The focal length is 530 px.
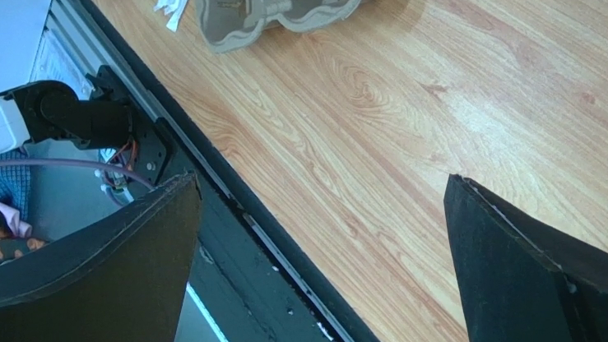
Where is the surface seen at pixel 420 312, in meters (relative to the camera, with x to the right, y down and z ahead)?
(0.095, 0.114, 0.435)

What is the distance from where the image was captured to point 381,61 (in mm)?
439

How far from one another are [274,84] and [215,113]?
9.9 centimetres

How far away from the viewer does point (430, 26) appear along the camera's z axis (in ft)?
1.327

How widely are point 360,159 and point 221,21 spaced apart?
0.203 m

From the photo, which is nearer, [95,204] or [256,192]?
[256,192]

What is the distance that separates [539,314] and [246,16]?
0.501m

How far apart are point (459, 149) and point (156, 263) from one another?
321mm

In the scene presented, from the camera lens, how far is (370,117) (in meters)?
0.452

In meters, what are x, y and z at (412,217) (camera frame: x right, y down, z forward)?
(0.089, 0.037, 0.433)

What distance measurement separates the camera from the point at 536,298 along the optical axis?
8.6cm

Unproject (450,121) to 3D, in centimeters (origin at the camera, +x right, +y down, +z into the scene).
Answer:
(11.3, -3.8, 40.1)

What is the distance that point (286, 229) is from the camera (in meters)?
0.532

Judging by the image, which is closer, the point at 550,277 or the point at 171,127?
the point at 550,277

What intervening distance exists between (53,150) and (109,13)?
0.209m

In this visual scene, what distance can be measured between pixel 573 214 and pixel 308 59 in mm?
265

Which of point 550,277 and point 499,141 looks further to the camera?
point 499,141

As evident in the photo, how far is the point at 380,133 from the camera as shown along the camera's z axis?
0.446 meters

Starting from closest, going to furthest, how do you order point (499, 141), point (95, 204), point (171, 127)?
point (499, 141)
point (171, 127)
point (95, 204)

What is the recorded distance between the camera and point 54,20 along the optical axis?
2.802 ft

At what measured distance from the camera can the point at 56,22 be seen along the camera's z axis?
2.788 ft

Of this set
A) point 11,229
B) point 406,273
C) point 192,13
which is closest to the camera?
point 406,273

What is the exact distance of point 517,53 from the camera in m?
0.361
